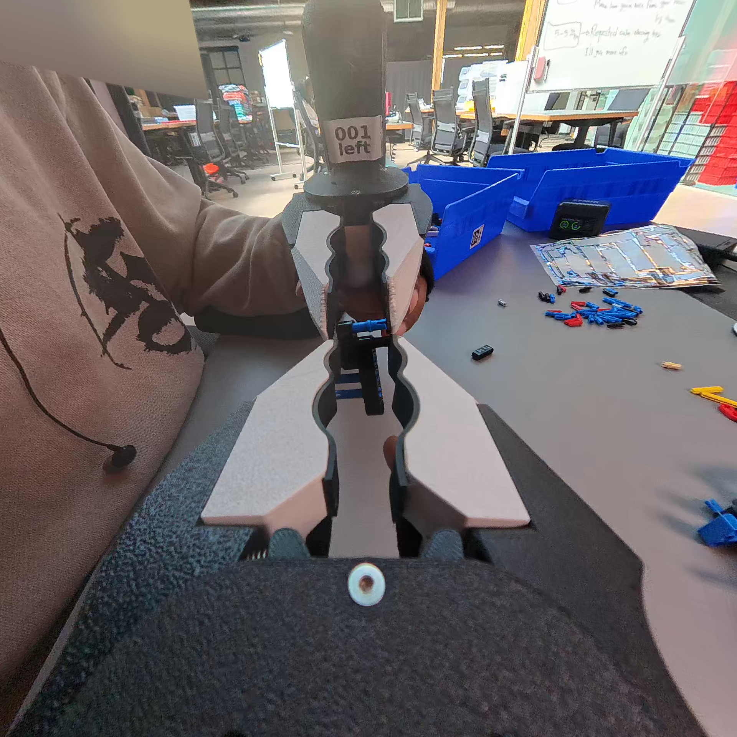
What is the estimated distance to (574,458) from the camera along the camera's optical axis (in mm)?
220

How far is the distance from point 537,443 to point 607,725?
217 millimetres

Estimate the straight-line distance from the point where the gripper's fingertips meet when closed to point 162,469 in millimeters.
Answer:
192

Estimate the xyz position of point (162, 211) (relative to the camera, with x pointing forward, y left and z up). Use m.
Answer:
(0.303, 0.202, 0.154)

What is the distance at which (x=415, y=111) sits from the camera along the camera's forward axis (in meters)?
4.58

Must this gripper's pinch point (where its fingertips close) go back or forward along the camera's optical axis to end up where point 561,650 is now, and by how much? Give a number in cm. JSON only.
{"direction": "back", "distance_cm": 11.0}

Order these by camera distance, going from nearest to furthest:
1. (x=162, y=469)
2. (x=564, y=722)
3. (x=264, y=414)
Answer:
(x=564, y=722) → (x=264, y=414) → (x=162, y=469)

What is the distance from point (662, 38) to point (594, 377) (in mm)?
3319

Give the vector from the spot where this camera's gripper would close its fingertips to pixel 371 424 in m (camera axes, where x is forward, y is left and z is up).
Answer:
(0.100, -0.002, -0.060)

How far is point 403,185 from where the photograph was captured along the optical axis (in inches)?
8.03

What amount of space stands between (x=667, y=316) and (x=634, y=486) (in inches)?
10.33

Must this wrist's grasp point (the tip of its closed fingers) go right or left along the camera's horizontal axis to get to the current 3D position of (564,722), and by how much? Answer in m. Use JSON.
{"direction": "right", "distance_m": 0.024}

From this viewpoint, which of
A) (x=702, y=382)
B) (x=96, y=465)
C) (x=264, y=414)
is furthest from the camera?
(x=702, y=382)

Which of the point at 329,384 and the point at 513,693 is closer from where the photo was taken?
the point at 513,693

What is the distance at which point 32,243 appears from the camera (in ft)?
0.62

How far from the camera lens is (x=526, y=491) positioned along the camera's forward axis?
68mm

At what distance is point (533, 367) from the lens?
0.30 metres

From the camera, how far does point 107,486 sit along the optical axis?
19.6 cm

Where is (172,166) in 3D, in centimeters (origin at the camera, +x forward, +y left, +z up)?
(414.8, 262.3, 271.1)

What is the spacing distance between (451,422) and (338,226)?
14.5 cm

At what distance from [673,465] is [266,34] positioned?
7467mm

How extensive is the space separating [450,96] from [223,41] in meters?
4.09

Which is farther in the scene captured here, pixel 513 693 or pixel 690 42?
pixel 690 42

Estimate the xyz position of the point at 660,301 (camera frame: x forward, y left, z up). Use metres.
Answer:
(0.377, -0.356, 0.081)

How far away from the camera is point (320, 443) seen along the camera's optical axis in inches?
3.15

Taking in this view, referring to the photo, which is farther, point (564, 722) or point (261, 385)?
point (261, 385)

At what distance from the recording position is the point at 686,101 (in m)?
3.77
